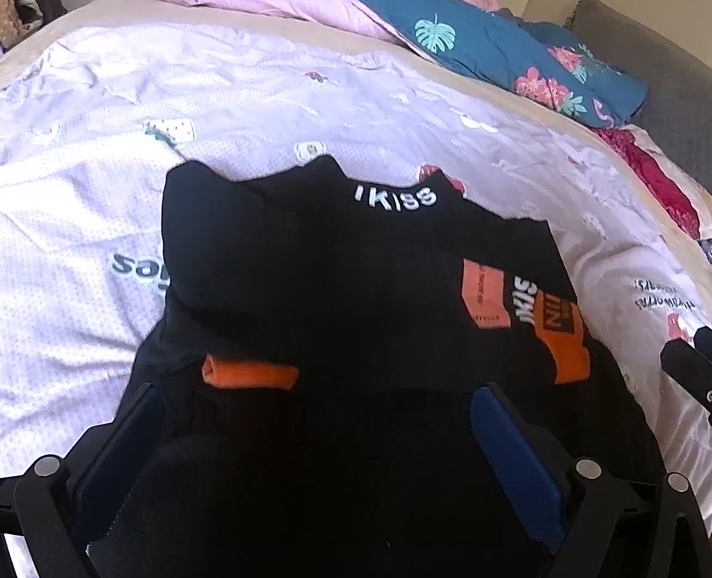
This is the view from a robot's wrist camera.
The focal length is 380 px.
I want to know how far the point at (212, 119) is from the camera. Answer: 370mm
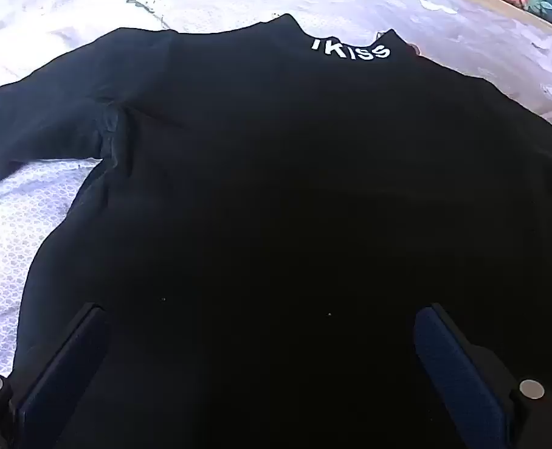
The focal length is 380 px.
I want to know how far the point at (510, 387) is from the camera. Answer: 70mm
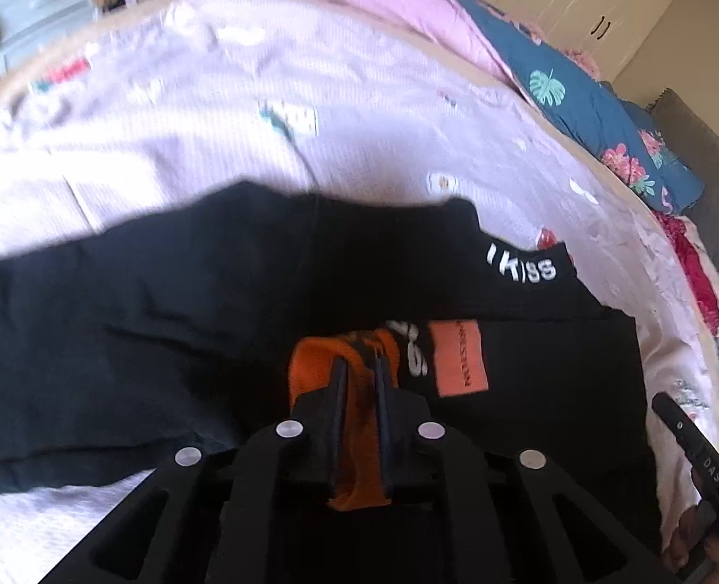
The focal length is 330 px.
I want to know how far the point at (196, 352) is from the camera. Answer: 130mm
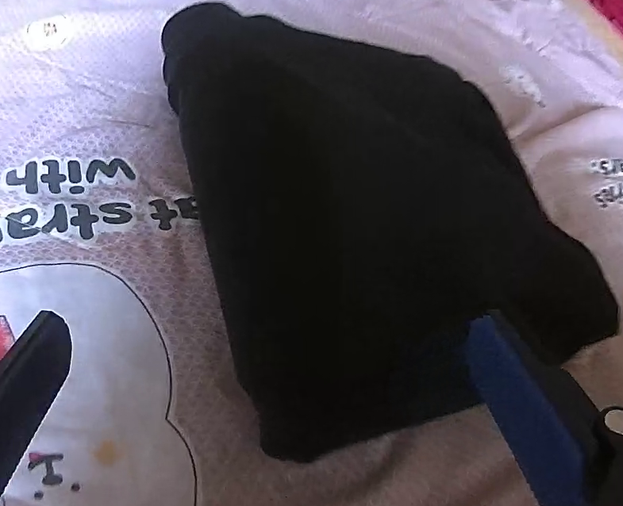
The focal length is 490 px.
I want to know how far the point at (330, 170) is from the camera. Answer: 220mm
